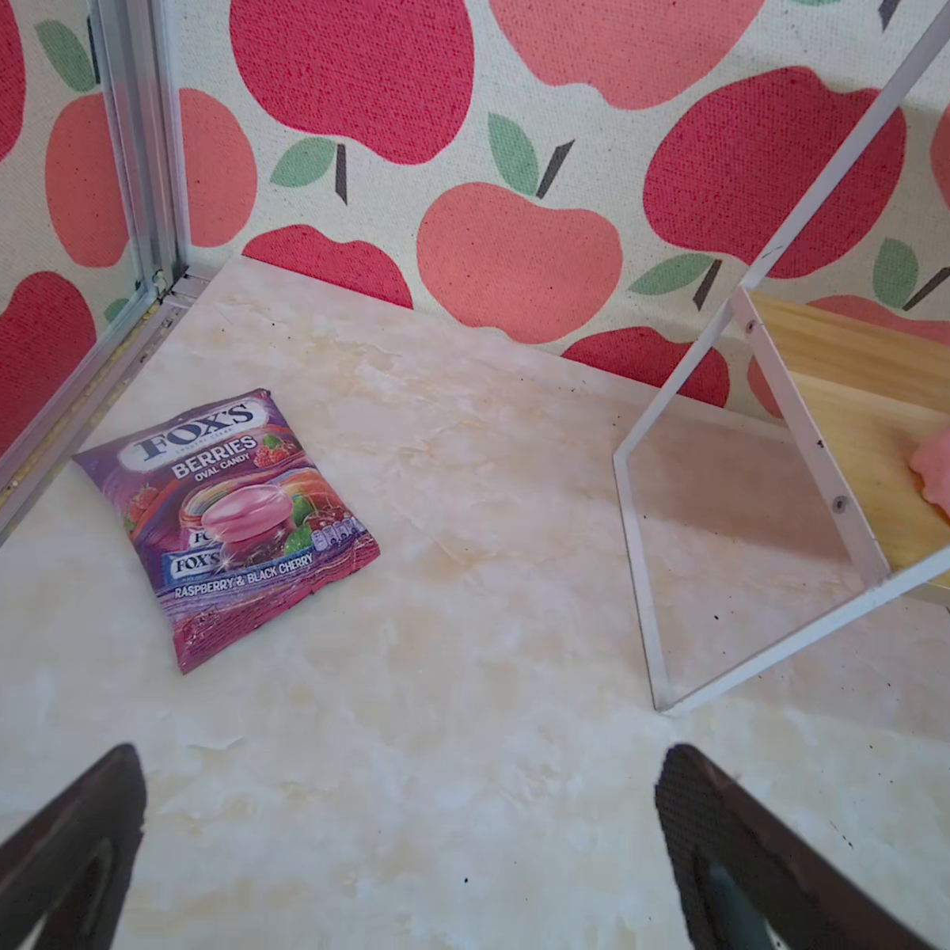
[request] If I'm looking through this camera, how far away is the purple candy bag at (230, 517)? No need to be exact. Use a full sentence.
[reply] Along the camera's viewing axis, the purple candy bag at (230, 517) is 0.31m out.
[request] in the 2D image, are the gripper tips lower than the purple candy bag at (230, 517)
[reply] Yes.
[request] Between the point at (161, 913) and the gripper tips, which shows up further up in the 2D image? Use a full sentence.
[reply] In the 2D image, the gripper tips appear further up.
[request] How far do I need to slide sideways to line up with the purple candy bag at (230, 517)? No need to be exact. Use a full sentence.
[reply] To line the gripper up with the purple candy bag at (230, 517), it needs to move 0.10m to the left.
